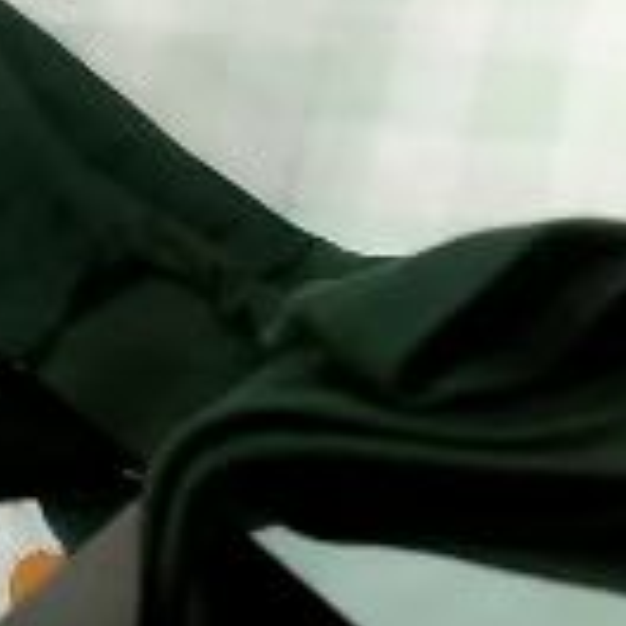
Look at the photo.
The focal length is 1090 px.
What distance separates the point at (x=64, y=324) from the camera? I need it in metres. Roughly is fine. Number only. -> 0.50
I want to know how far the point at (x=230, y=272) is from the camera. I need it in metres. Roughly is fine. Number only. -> 0.50
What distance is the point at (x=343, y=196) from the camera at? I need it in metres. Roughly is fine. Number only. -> 0.51
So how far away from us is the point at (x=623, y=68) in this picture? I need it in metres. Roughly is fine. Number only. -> 0.50
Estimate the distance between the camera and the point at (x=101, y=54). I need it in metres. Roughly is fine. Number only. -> 0.55
